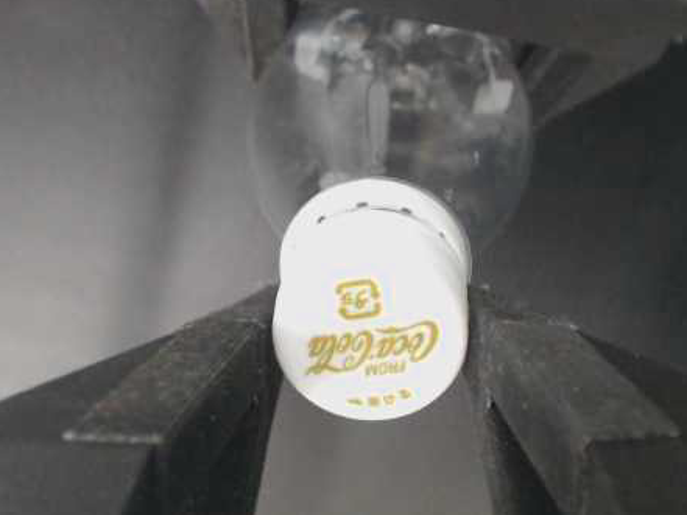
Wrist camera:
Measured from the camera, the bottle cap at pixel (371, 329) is 5.7 in away.
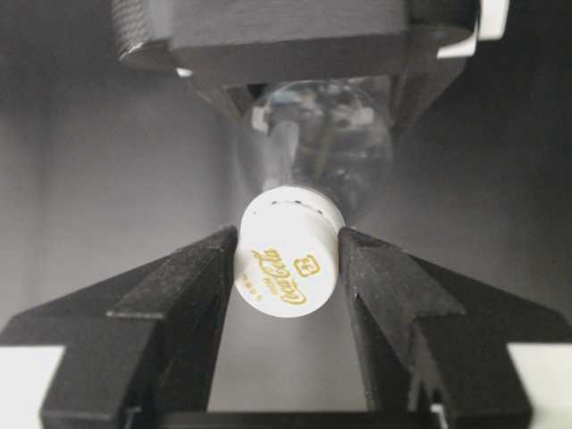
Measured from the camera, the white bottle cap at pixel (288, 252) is 5.9 in away.
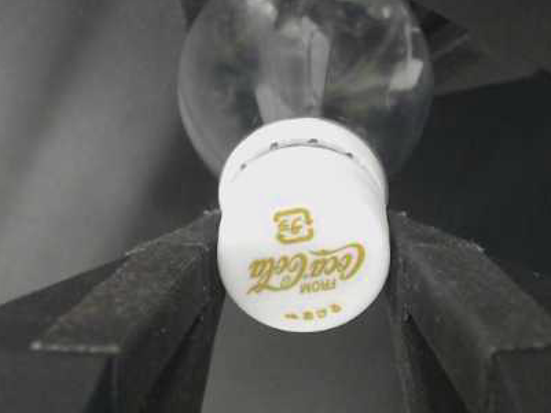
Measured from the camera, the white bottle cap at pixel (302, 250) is 5.6 in away.
